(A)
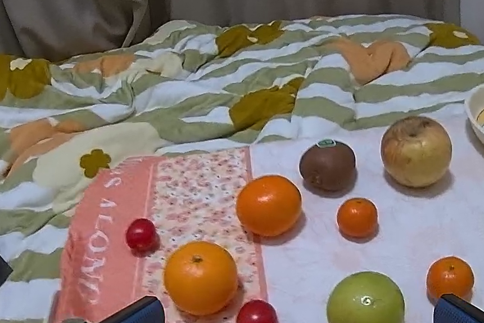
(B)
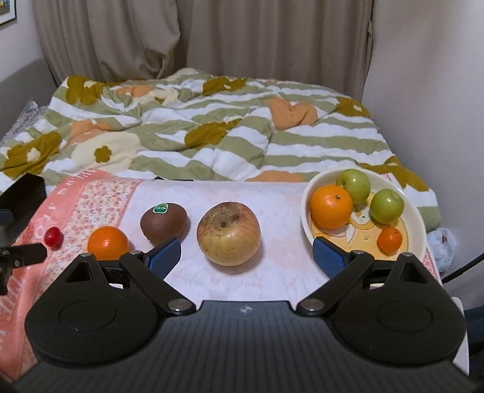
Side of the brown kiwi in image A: right.
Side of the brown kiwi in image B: left.
